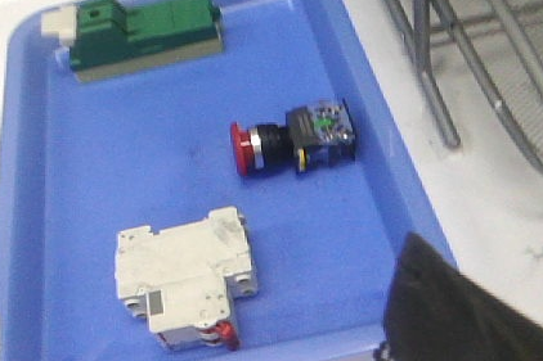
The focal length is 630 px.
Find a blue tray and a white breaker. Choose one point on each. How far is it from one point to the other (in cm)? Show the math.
Blue tray: pixel (106, 157), depth ≈ 45.3 cm
White breaker: pixel (179, 275), depth ≈ 34.7 cm
Gap in the image plane ≈ 8.4 cm
Depth gap = 45.3 - 34.7 = 10.6 cm
Total distance = sqrt(gap in the image plane^2 + depth gap^2) = sqrt(8.4^2 + 10.6^2) = 13.5 cm
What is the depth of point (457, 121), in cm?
41.4
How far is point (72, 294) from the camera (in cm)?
39.3
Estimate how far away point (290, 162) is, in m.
0.416
